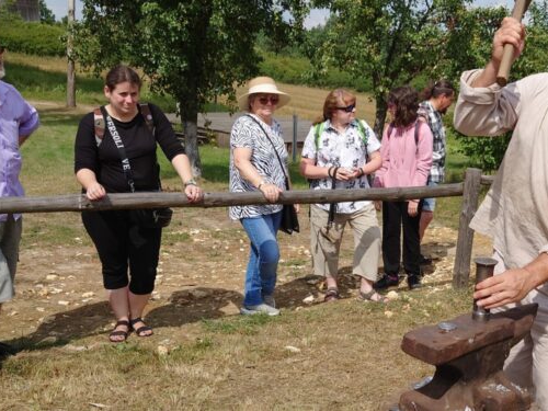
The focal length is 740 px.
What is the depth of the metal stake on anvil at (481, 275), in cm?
256.1
